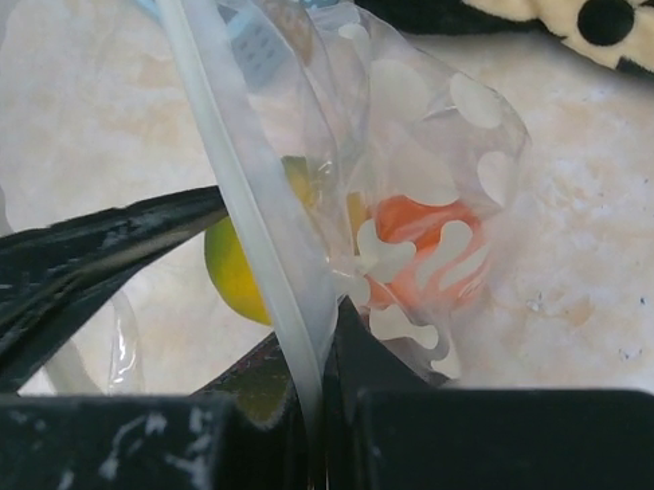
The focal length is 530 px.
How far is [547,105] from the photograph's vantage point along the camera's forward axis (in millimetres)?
345

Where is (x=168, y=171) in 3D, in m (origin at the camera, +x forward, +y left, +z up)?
(0.389, 0.117, 0.055)

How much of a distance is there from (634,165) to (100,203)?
1.222 feet

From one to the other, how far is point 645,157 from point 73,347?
0.41 m

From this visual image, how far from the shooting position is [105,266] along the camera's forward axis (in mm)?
100

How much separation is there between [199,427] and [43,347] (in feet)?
0.32

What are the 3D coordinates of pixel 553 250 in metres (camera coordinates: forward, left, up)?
(0.327, -0.142, -0.003)

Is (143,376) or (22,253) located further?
(143,376)

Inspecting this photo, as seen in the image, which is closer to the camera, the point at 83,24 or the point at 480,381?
the point at 480,381

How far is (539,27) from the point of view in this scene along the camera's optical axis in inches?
12.57

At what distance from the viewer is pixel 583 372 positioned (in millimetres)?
310

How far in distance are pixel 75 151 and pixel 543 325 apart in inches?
14.19

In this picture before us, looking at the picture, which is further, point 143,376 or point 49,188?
point 49,188

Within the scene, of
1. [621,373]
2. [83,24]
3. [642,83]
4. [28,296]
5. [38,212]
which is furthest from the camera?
[83,24]

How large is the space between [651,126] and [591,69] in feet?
0.18

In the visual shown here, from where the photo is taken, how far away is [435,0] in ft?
1.02

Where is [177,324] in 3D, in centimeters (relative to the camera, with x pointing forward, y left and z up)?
(36.4, 10.2, -5.4)

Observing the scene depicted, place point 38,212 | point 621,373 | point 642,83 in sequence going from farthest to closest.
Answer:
point 38,212, point 642,83, point 621,373

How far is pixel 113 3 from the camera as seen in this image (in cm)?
43.1

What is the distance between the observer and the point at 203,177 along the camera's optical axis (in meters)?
0.38

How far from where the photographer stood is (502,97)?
0.34 meters

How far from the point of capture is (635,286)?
31.3 cm

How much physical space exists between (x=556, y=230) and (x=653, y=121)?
0.10 metres
